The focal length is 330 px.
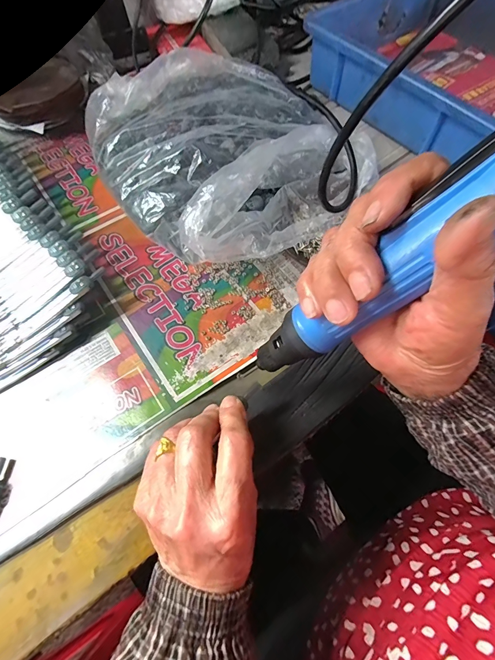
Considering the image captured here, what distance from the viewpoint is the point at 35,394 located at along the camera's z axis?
0.281 meters

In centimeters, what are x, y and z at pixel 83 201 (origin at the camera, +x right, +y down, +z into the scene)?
(-18.6, -14.6, 37.7)

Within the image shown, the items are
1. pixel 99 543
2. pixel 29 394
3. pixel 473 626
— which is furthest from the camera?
pixel 29 394

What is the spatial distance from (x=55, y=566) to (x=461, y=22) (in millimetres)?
890

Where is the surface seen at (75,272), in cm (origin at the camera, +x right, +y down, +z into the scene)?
(-15.1, -5.0, 29.2)

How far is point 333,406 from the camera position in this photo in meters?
0.262

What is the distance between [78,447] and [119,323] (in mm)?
110

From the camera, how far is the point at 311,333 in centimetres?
18.6

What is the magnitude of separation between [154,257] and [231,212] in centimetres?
9.5

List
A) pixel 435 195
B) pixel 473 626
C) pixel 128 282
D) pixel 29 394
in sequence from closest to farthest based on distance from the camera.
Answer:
pixel 435 195 → pixel 473 626 → pixel 29 394 → pixel 128 282

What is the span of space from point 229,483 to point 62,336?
0.201 meters

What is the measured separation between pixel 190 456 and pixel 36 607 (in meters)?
0.153

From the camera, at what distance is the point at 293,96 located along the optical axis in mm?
384

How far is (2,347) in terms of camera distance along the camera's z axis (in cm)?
27.7

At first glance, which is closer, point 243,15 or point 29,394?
point 29,394

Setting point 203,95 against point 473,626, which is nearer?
point 473,626

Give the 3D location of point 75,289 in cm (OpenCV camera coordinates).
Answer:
(-14.7, -3.4, 28.4)

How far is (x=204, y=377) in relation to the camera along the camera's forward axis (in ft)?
0.922

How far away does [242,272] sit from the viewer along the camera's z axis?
0.332 meters

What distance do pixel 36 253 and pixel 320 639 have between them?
1.404 ft

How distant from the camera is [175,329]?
0.999ft

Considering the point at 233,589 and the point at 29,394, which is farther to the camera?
the point at 29,394

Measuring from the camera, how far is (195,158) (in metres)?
0.331
